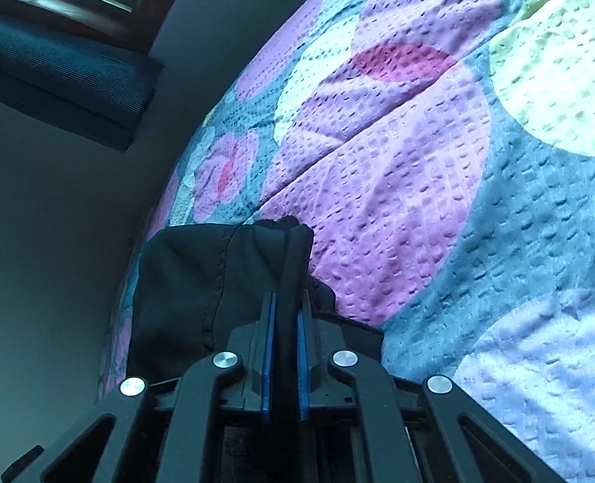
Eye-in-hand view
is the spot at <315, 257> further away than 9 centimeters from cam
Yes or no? Yes
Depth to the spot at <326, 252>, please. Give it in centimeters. 16.5 centimeters
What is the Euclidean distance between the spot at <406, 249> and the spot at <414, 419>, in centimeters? 7.4 centimeters
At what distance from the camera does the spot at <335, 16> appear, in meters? 0.225 meters
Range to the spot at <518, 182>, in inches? 3.4 inches
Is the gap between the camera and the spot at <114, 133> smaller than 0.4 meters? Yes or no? No
